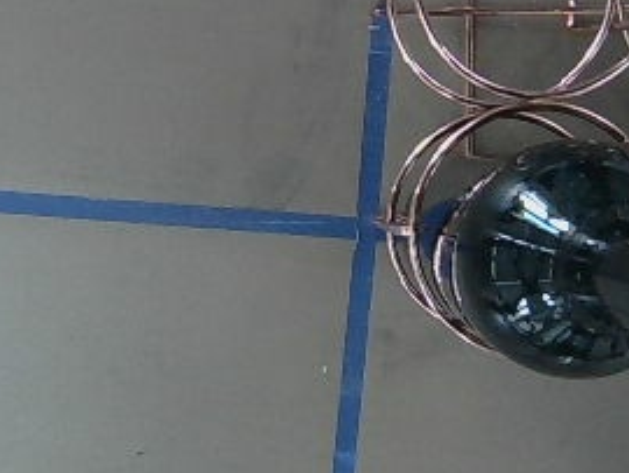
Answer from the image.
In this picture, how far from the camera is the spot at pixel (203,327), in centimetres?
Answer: Roughly 47.9 centimetres.
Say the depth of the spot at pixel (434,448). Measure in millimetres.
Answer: Roughly 489 millimetres.
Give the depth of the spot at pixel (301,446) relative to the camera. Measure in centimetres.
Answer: Roughly 48.6 centimetres.
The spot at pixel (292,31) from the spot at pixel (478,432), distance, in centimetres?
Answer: Roughly 19.7 centimetres.
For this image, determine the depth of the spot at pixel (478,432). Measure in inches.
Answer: Roughly 19.3 inches.
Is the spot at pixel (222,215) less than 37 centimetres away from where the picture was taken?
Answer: No.
